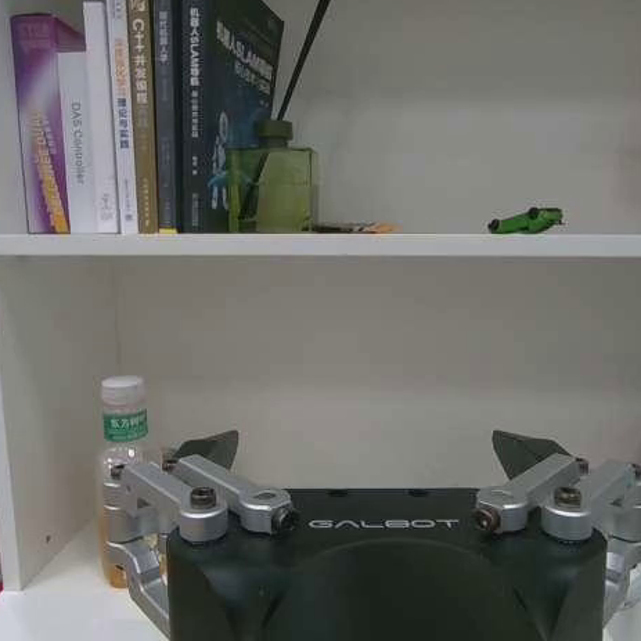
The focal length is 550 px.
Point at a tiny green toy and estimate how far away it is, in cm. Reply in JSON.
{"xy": [537, 219], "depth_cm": 57.8}
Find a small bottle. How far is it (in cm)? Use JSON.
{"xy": [273, 177], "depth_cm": 57.4}
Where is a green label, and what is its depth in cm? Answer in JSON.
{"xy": [119, 427], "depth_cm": 52.8}
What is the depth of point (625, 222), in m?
0.685
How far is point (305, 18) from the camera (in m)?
0.668
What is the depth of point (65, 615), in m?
0.499
